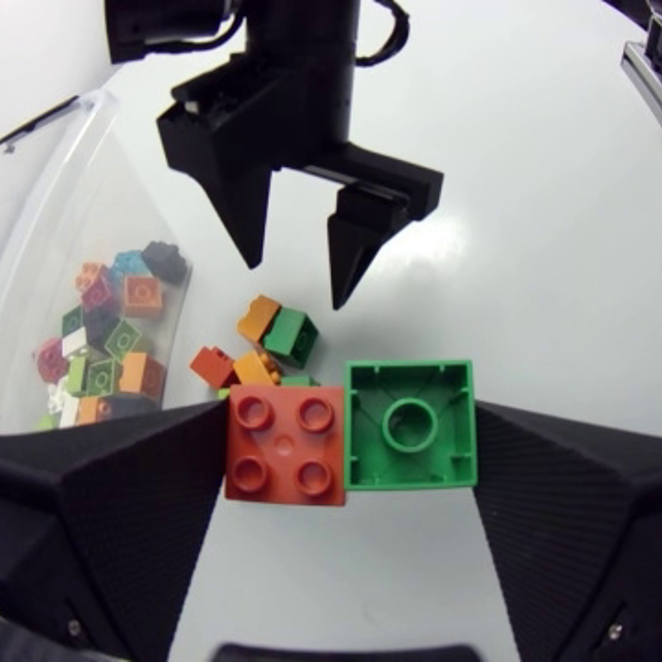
Sliding the green brick near (409, 420) straight sideways in the image until it meets the orange duplo brick near (285, 442), which direction would it travel: left or right?
A) right
B) left
B) left
Suppose the green brick near (409, 420) is to be moved into the orange duplo brick near (285, 442)'s column of the photo. Is the needed shift toward the right?
A) no
B) yes
A) no
